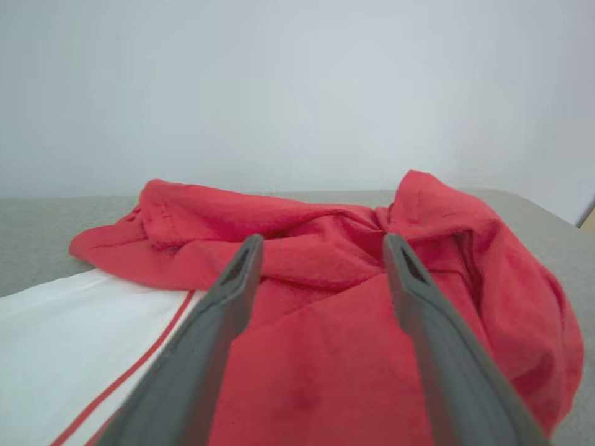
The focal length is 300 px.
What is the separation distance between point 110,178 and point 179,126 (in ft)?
0.42

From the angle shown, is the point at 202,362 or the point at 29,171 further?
the point at 29,171

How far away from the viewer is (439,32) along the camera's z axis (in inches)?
20.79

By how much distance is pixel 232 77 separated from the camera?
0.46 metres

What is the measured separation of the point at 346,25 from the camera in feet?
1.57

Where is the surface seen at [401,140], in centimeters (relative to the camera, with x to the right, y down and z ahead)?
(21.7, -17.2, 61.8)

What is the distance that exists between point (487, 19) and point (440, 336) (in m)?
0.70

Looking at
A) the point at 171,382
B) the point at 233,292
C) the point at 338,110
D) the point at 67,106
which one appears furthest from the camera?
the point at 338,110

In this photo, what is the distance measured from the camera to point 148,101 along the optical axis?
43.7 centimetres

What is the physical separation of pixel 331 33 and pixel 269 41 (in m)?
0.10

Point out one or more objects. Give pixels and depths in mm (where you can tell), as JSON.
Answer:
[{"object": "crumpled red garment", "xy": [320, 372]}, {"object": "pale wall", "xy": [294, 93], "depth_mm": 503}]

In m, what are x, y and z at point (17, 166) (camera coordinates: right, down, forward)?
(-0.376, -0.076, 0.413)

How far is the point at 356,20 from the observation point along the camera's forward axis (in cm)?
47.8

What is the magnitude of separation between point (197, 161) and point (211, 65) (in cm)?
14.3

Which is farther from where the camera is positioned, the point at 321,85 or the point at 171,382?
the point at 321,85

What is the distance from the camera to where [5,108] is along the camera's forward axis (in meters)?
0.38

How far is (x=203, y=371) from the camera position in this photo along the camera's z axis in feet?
0.21

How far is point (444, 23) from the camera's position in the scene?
1.715 ft
